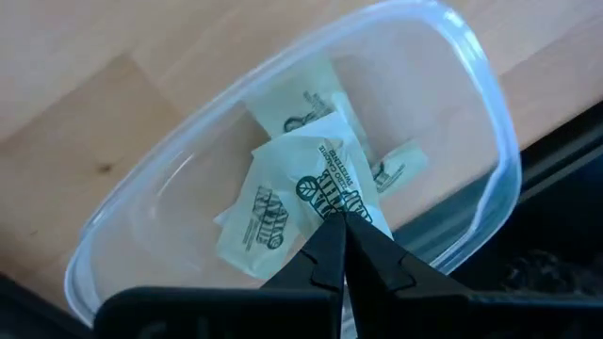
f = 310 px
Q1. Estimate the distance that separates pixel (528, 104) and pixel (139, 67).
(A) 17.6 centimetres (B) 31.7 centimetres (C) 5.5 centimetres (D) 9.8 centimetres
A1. (A)

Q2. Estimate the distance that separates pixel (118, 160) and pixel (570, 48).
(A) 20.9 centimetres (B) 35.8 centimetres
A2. (A)

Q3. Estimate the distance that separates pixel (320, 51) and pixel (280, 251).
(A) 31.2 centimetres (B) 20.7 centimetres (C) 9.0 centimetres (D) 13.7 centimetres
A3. (C)

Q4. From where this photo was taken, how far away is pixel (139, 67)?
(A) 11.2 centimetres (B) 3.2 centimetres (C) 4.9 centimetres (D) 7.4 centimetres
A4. (A)

